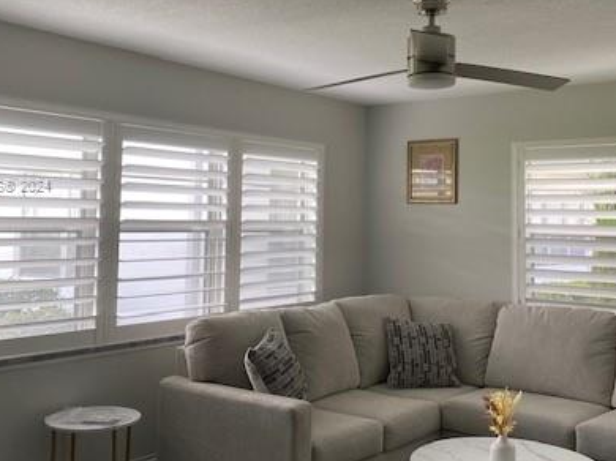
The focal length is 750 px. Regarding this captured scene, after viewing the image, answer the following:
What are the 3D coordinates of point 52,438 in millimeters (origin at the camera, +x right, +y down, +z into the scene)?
(-1223, 994, 3713)

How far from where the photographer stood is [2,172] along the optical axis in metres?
3.58

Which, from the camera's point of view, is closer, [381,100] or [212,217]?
[212,217]

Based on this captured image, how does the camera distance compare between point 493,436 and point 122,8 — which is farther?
point 493,436

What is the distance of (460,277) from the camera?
554 centimetres

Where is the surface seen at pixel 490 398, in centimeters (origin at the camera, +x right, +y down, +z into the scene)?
(82, 75, 339)

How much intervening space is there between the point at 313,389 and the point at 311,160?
1.82m

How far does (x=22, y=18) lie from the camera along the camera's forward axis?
11.6 ft

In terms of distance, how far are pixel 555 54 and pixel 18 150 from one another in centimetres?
284

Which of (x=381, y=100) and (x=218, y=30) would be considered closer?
(x=218, y=30)

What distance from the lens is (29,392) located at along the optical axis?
3.77 m

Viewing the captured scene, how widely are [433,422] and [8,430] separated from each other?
225 centimetres

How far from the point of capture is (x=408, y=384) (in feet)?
15.4

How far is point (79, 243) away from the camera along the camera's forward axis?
12.9ft

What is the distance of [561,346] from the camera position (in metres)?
4.51

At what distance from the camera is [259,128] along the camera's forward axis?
5019 mm

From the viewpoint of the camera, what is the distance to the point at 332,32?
3.67 m

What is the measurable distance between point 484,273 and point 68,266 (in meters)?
2.93

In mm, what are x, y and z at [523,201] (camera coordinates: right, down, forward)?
(1514, -206, 5197)

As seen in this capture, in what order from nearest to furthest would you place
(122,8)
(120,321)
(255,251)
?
(122,8) → (120,321) → (255,251)

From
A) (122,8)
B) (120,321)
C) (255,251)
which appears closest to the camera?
(122,8)

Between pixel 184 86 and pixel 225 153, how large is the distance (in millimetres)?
504

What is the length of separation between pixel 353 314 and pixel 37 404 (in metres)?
1.97
